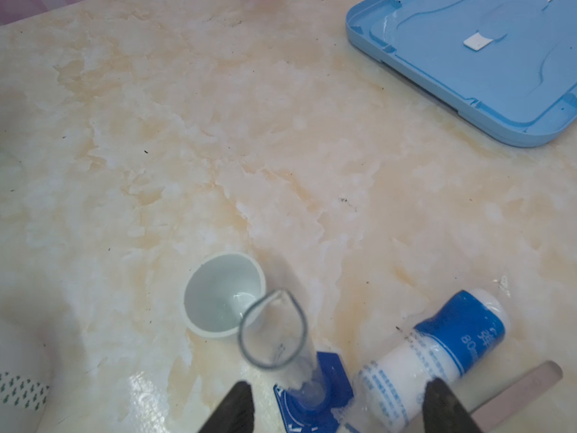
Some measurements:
Under 20 centimetres from my fingertips to the small round white dish at (223, 294)?
=> yes
In the gripper's frame of reference, is the pale blue plastic lid at (518, 32) up or down from the jaws' axis, and how much in cm?
=> 9.7 centimetres up relative to the gripper axis.
On which side, left or right, of the fingers is the pale blue plastic lid at (518, 32)?
=> That's right.
Give the distance from the end effector fingertips to the blue printed label at (435, 359). Use cm.
=> The fingertips are 8.0 centimetres from the blue printed label at (435, 359).
